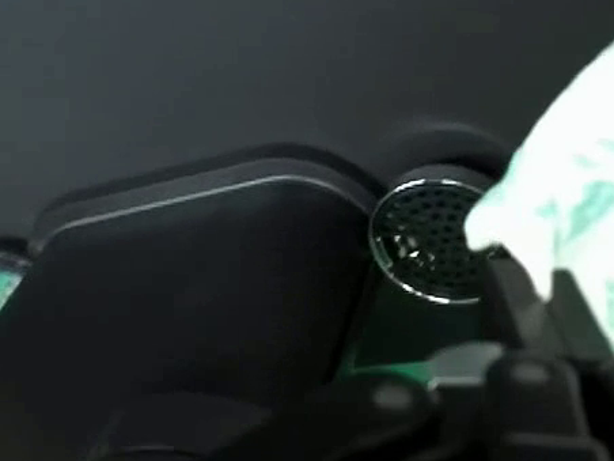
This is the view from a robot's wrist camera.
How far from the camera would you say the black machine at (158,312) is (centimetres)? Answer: 54.5cm
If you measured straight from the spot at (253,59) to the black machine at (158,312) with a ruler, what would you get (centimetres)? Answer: 15.2cm
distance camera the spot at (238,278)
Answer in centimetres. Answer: 54.4cm
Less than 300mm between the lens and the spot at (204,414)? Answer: no
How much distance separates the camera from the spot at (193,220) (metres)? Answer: 0.611m
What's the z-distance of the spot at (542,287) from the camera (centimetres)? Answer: 15.7cm
